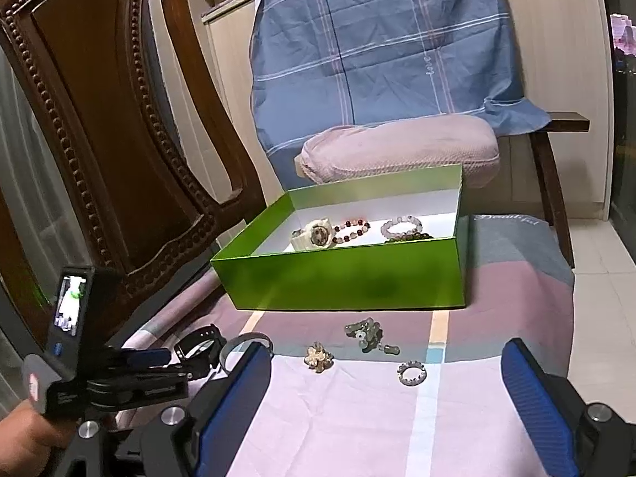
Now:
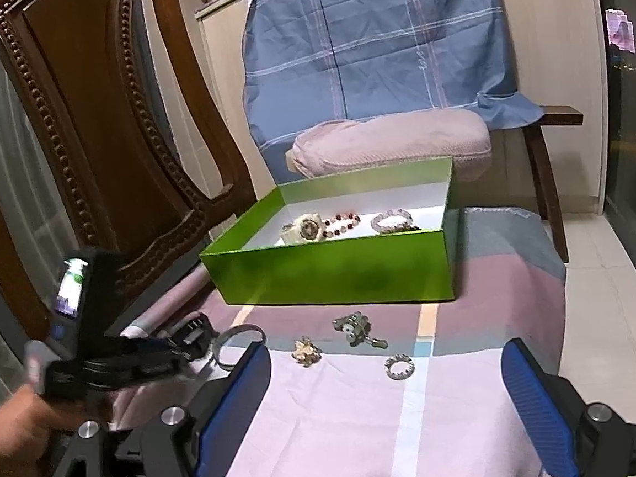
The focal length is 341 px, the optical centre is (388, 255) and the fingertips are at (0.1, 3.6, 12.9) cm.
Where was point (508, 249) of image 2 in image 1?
[518, 256]
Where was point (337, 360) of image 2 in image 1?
[350, 366]
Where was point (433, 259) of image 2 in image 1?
[444, 266]
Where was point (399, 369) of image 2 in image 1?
[412, 375]
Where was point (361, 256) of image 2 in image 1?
[372, 262]
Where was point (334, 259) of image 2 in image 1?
[344, 265]
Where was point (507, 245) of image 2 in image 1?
[517, 252]
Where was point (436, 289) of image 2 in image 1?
[447, 296]
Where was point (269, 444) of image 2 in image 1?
[279, 447]
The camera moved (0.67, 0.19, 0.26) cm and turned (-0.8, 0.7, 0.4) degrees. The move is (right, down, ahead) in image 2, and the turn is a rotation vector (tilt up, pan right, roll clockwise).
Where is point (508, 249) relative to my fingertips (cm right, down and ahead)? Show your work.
Match in image 1: (518, 256)
Lens distortion: small
Without the rotation = (518, 256) rotated by (0.8, -0.7, -0.4) degrees = (513, 250)
Shift in x = 513 − 508 = 5 px, too small to triangulate
Estimated depth ≈ 34.4 cm
Right of the camera ≈ 12.7 cm
Down from the camera ≈ -0.6 cm
Offset = (right, down, depth) − fingertips = (12.7, -0.6, 34.4) − (0.1, 3.6, 12.9) = (12.6, -4.2, 21.5) cm
Between the fingers? no
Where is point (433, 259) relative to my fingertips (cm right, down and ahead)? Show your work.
Match in image 1: (444, 266)
Lens distortion: small
Without the rotation = (444, 266) rotated by (0.8, -0.7, -0.4) degrees = (440, 261)
Shift in x = 440 − 433 = 7 px, too small to triangulate
Estimated depth ≈ 28.3 cm
Right of the camera = (x − centre x) × depth ÷ focal length = (433 − 388) × 28.3 ÷ 341 = 3.7 cm
Down from the camera = (y − centre y) × depth ÷ focal length = (259 − 255) × 28.3 ÷ 341 = 0.3 cm
Offset = (right, down, depth) − fingertips = (3.7, 0.3, 28.3) − (0.1, 3.6, 12.9) = (3.6, -3.3, 15.4) cm
Between the fingers? no
